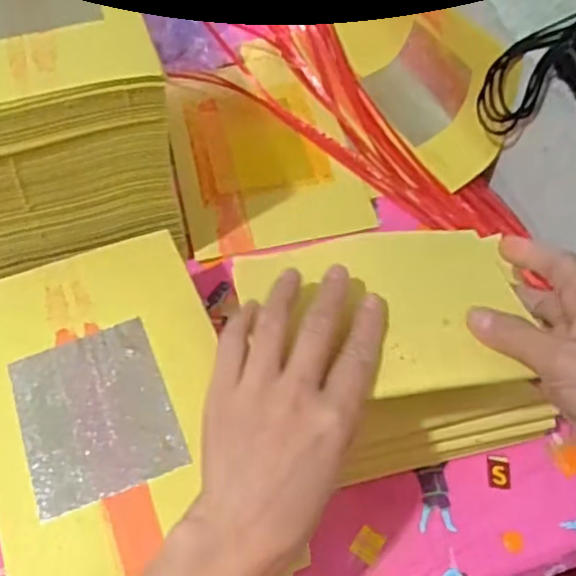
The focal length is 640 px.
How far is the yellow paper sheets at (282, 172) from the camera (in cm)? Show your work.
Endpoints: (248, 46), (287, 244)
Actual span ~ 19.5 cm
Span in pixels = sqrt((287 - 248)**2 + (244 - 46)**2) = 202 px
Distance from the camera = focal length * actual span / span in pixels = 640 * 19.5 / 202 = 61.8 cm
